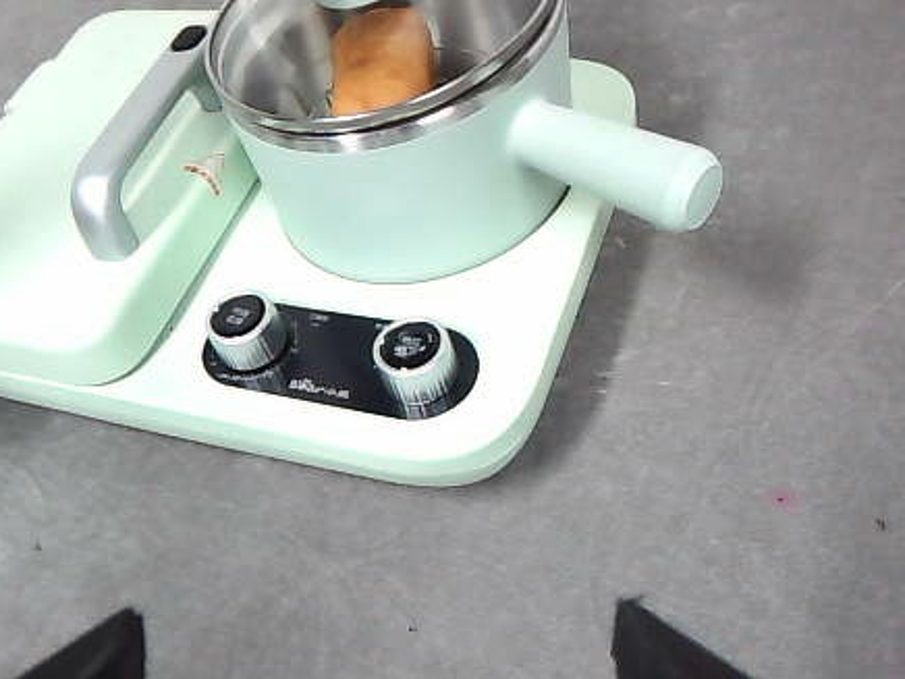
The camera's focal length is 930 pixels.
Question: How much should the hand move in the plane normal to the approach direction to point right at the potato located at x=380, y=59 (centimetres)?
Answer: 0.3 cm to the right, 6.8 cm up.

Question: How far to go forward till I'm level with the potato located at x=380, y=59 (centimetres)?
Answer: 32.5 cm.

